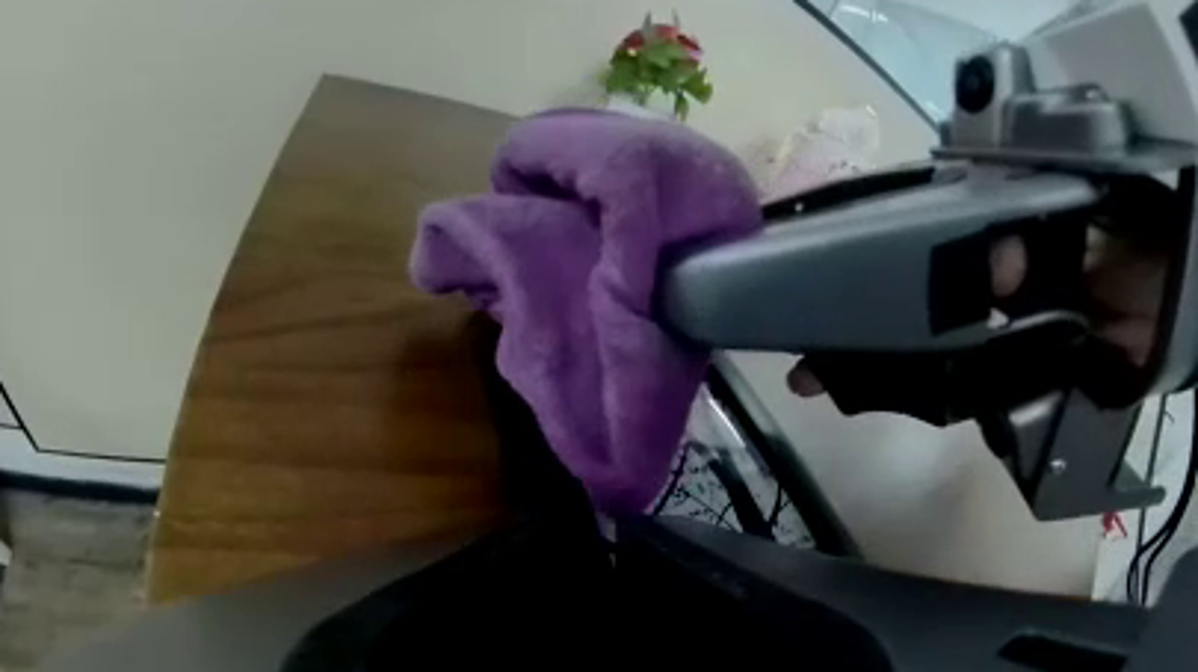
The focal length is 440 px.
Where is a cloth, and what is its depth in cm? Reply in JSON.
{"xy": [607, 279], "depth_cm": 9.8}
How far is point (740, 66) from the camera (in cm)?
50.4
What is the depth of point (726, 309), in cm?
9.7
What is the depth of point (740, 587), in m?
0.063
